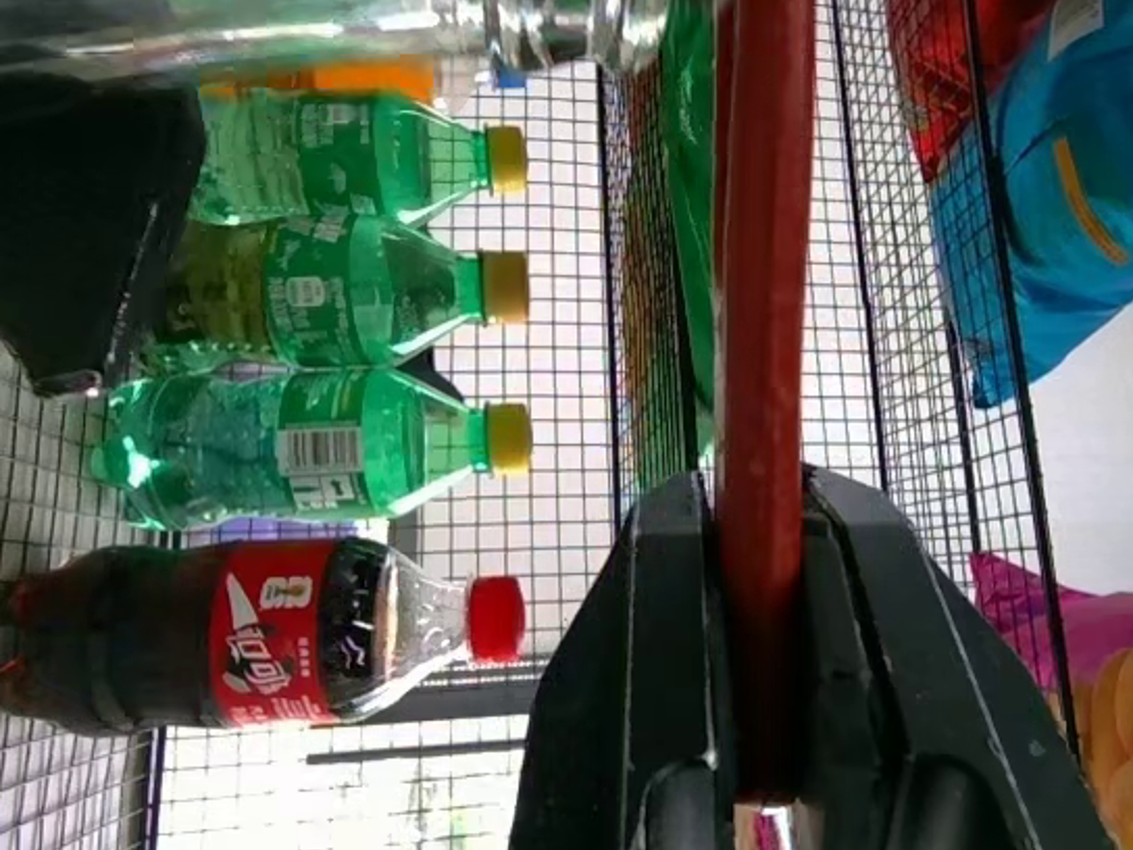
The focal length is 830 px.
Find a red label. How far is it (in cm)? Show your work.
Location: (265, 598)
Edges: (270, 722), (274, 543)
Size in the image = √((274 - 270)² + (722 - 543)²) = 179 px
True size ≈ 5.5 cm
Distance = focal length · true size / size in the image = 830 · 5.5 / 179 = 25.5 cm
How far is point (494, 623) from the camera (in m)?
0.27
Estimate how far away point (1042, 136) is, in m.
0.28
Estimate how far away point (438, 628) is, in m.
0.27
